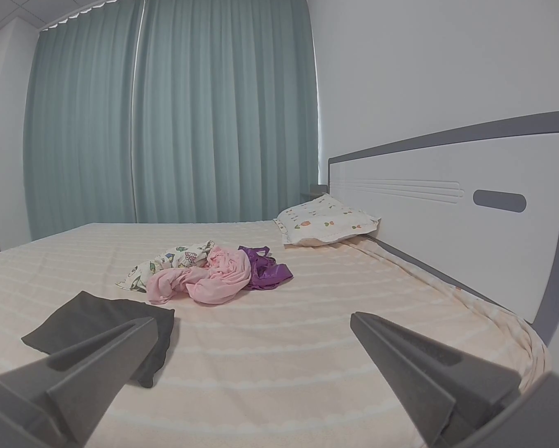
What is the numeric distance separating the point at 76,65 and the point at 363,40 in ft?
8.93

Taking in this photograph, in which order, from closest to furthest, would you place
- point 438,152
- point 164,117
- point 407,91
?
point 438,152 < point 407,91 < point 164,117

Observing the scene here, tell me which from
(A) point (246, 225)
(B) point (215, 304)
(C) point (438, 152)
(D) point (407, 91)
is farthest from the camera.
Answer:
(A) point (246, 225)

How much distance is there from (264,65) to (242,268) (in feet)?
6.14

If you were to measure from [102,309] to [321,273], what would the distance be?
0.63 metres

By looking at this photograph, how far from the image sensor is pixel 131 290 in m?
0.52

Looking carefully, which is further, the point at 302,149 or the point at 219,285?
the point at 302,149

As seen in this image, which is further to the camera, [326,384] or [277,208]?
[277,208]

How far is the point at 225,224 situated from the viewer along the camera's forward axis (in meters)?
1.47

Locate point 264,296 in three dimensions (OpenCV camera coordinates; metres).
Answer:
(-0.037, 0.196, 0.559)

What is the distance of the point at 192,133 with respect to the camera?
5.473 feet

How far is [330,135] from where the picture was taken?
155.6 centimetres

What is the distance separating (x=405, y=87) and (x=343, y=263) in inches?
28.68

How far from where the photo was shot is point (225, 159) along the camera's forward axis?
5.788 ft

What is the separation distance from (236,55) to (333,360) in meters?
2.20

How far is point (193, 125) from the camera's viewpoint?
1654mm

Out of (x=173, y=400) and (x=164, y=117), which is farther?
(x=164, y=117)

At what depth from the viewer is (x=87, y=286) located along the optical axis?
0.49 meters

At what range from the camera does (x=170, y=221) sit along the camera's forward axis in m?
1.79

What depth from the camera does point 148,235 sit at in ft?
3.60

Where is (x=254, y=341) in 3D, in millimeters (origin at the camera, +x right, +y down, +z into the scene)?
(-43, 230, 387)

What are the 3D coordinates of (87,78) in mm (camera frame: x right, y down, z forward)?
(-1918, -1491, 1335)

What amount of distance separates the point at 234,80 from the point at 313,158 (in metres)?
1.00
